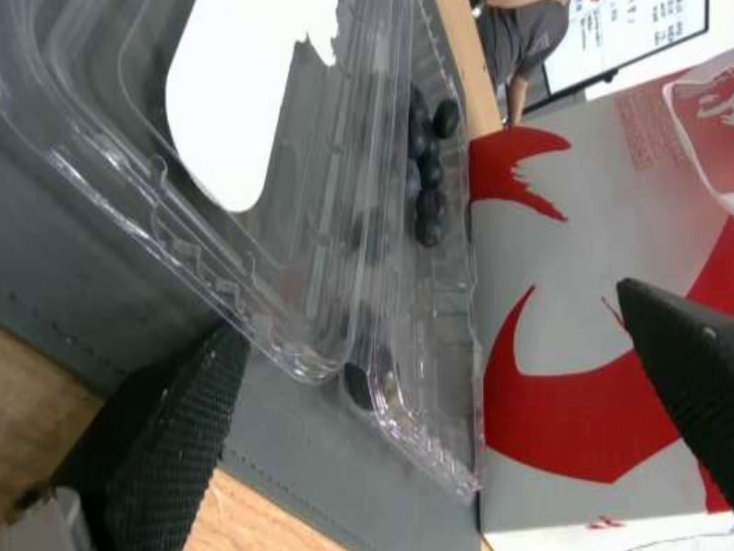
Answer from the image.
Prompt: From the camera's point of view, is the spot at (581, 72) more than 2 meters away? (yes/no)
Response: yes

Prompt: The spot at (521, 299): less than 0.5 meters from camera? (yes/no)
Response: yes

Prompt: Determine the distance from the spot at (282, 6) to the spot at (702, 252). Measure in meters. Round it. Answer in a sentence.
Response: The distance is about 0.26 meters.

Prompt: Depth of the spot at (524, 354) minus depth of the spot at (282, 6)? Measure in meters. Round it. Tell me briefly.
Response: Around 0.15 meters deeper.

